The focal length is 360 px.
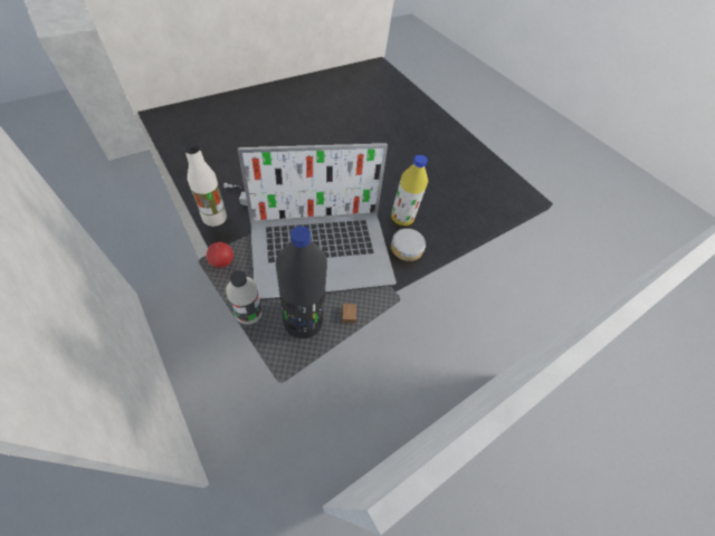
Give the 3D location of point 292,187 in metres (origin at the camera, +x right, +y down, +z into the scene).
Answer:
(-0.158, -0.196, 0.872)

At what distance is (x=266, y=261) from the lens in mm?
867

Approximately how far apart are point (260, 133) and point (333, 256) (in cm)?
52.7

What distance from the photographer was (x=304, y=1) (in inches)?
45.84

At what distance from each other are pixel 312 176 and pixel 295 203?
0.087 m

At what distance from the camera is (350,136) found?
118.2 cm

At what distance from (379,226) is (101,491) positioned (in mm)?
1416

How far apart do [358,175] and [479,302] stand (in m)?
1.328

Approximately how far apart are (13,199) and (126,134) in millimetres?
1582

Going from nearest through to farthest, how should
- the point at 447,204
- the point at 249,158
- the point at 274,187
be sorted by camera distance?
the point at 249,158, the point at 274,187, the point at 447,204

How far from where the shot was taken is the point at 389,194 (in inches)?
41.54

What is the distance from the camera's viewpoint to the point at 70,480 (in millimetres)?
1334

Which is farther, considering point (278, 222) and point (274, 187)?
point (278, 222)

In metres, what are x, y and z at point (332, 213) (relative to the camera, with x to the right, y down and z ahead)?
(-0.067, -0.144, 0.957)

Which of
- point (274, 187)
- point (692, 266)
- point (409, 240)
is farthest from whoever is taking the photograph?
point (409, 240)

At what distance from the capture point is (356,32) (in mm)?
1351

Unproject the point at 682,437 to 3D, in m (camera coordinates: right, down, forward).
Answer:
(1.508, 0.787, 1.677)

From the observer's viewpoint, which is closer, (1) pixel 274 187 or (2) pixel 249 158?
(2) pixel 249 158

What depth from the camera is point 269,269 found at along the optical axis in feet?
2.810

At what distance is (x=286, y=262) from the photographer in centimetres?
58.0

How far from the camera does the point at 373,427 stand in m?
1.552

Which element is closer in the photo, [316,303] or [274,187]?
[316,303]

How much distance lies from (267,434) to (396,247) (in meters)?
1.051
